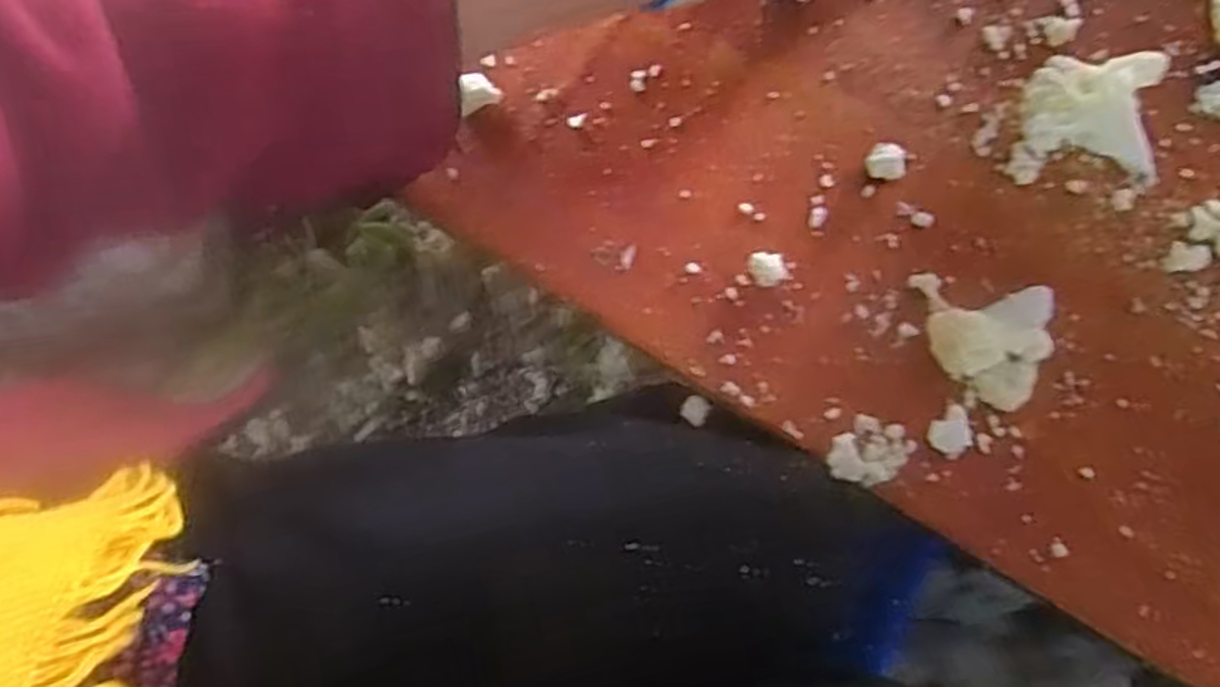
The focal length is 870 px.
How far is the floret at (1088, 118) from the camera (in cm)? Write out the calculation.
Endpoints: (1005, 167), (1156, 167)
Real size ~ 6.4 cm
Size in the image = 1156 - 1005 = 151 px
Depth = focal length * real size / size in the image = 870 * 6.4 / 151 = 36.9 cm
